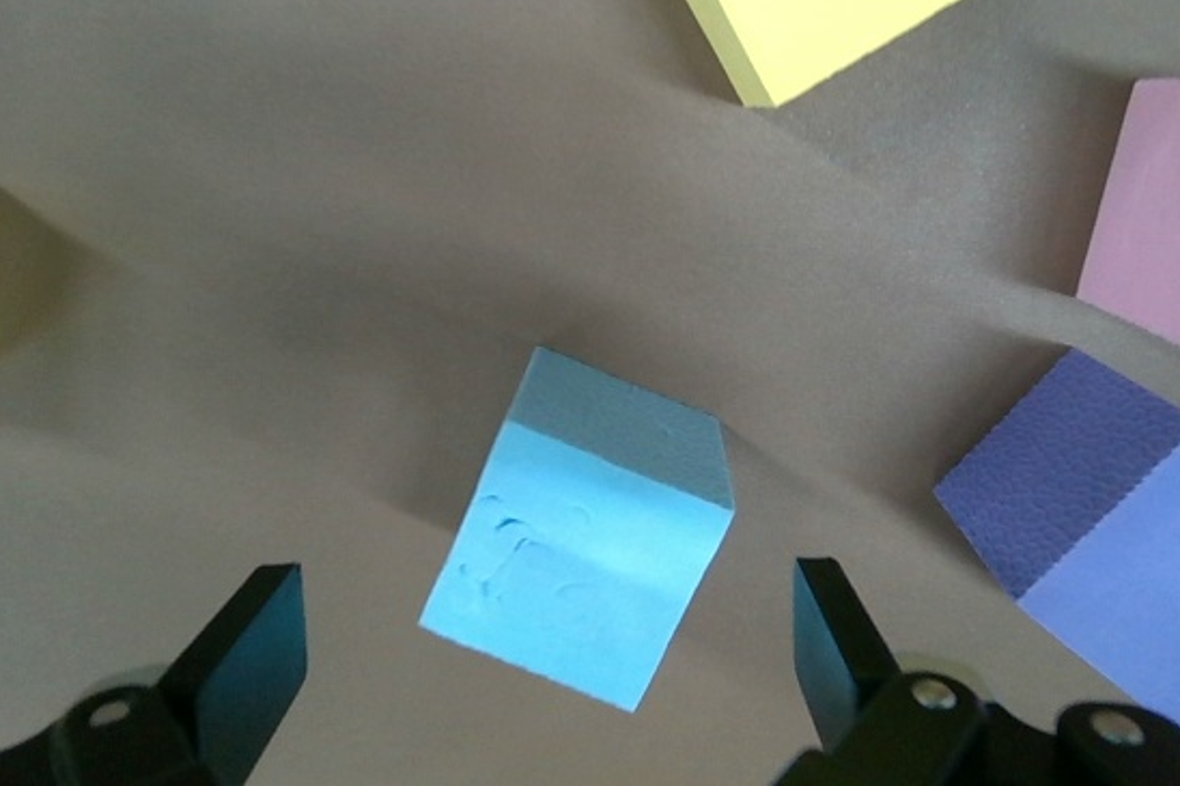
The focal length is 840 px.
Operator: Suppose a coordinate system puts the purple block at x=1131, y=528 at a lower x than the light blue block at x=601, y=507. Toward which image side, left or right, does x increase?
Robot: left
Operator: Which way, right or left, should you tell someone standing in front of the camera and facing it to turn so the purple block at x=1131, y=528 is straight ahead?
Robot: left
